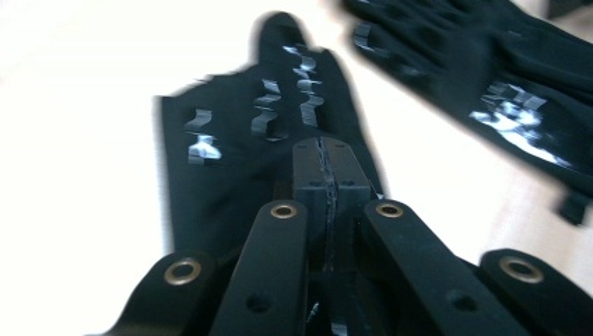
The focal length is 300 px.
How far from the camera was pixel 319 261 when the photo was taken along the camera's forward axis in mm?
87

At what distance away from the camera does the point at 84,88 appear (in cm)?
15.6

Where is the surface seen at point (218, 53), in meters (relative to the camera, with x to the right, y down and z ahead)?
(-0.043, -0.065, 0.172)

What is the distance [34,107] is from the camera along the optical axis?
14.9cm

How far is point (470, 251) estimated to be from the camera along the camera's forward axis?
0.144m

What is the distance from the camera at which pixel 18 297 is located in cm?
11.9

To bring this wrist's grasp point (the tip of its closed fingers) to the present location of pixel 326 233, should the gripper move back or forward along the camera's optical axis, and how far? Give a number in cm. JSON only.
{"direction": "back", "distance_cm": 2.8}

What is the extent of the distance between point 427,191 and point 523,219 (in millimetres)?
51

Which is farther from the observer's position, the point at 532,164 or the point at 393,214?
the point at 532,164

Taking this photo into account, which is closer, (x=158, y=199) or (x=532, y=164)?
(x=158, y=199)

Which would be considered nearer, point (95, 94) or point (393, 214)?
point (393, 214)

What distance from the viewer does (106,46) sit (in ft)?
0.546

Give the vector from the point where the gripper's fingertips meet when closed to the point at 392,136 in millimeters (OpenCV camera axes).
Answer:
(42, -23, 51)

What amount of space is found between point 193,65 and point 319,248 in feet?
0.428

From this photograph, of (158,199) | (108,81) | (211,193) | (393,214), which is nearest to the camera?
(393,214)

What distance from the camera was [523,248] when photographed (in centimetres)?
14.7

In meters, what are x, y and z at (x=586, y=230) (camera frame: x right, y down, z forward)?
(0.149, 0.032, 0.154)

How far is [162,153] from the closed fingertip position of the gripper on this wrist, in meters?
0.080

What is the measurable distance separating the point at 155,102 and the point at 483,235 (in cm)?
17.8

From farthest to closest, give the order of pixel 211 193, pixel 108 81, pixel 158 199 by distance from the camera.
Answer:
pixel 108 81 → pixel 158 199 → pixel 211 193

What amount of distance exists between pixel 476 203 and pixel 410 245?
114 millimetres

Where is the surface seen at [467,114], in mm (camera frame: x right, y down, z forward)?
(97, -30, 170)

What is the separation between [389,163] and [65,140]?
0.527ft

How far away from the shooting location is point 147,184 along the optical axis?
5.52 inches

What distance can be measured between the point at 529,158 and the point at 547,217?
0.109ft

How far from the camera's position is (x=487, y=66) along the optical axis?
18.6 centimetres

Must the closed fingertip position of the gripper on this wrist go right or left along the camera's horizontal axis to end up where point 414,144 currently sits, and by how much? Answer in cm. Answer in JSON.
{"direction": "right", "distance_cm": 5.4}
